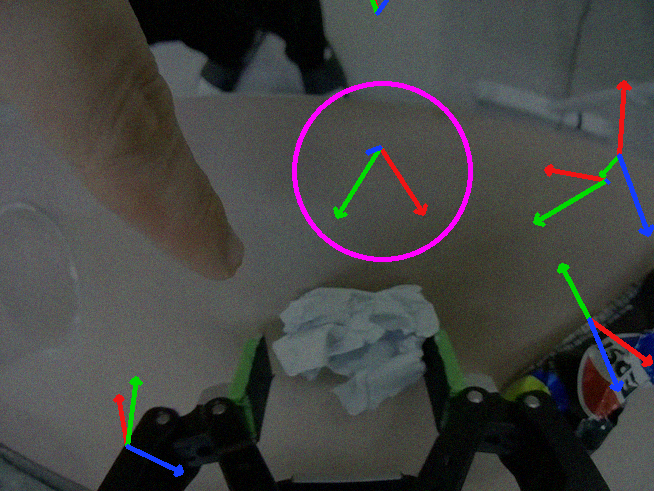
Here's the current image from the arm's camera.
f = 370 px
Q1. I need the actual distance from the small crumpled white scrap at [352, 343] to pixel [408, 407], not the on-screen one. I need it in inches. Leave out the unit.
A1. 2.4

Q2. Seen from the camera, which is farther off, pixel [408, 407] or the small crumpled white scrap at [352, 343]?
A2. pixel [408, 407]

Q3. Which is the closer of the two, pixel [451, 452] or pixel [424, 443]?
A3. pixel [451, 452]

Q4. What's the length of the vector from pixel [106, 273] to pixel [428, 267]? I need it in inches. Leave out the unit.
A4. 5.8

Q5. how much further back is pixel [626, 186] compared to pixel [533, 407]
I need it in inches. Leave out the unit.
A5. 1.6

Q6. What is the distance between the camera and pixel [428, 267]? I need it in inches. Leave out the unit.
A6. 5.8

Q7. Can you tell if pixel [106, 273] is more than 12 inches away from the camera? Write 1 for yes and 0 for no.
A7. 0

